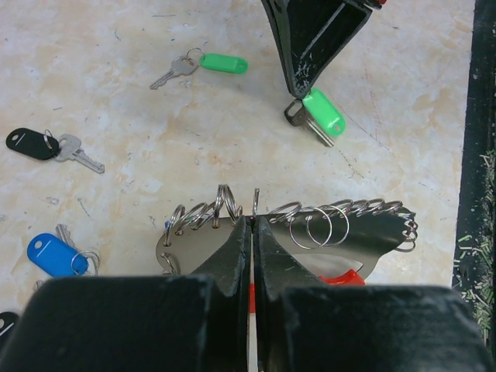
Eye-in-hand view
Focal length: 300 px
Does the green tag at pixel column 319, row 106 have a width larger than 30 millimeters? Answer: Nope
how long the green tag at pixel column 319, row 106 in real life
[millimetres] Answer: About 45 millimeters
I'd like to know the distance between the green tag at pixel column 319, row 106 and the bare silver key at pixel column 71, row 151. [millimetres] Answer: About 212 millimeters
